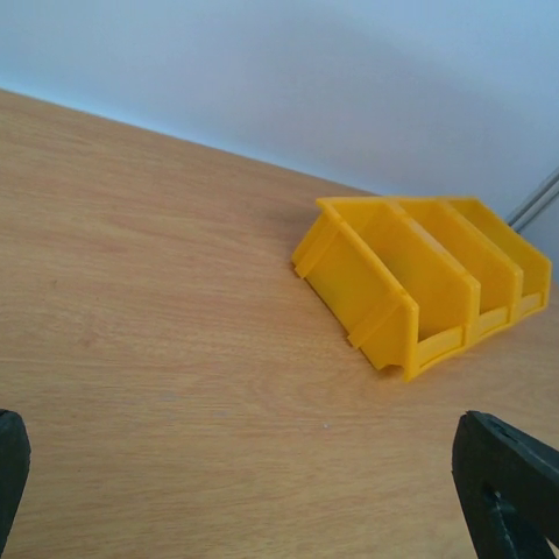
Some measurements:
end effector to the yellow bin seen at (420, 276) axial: 0.361 metres
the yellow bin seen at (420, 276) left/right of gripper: right
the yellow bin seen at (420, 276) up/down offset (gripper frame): 0.137 metres down
